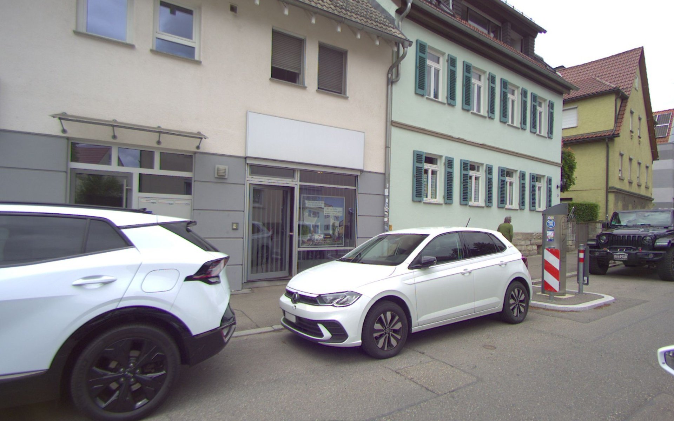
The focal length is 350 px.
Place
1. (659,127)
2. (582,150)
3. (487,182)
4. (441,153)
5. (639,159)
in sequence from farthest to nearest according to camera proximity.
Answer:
(659,127) → (639,159) → (582,150) → (487,182) → (441,153)

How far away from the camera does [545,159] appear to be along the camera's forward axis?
14.5 m

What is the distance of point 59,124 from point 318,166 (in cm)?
485

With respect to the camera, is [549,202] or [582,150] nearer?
[549,202]

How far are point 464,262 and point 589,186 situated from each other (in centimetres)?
2066

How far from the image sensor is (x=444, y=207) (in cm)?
1080

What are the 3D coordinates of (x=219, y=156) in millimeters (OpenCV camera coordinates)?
(-2462, -1111, 7113)

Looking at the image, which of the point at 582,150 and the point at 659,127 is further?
the point at 659,127

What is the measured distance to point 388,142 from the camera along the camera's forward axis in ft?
30.7

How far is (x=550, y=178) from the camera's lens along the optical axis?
14876mm

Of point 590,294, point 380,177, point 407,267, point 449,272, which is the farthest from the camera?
point 380,177

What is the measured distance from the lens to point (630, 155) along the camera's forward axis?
22.8 metres

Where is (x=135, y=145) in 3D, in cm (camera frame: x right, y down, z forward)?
(-383, -122, 649)

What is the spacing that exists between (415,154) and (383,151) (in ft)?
4.04

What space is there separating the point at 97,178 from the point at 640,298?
532 inches

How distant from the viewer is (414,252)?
4.41 meters

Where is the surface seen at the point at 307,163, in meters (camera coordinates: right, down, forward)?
(-0.76, -1.12, 8.10)

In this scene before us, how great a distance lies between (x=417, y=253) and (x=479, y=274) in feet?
3.49

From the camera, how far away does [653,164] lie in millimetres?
31813

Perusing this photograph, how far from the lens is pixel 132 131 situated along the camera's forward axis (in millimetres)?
6354

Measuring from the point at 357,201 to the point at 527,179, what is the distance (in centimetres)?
848

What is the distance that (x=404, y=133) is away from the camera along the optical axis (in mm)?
9698

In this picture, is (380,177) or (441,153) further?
(441,153)
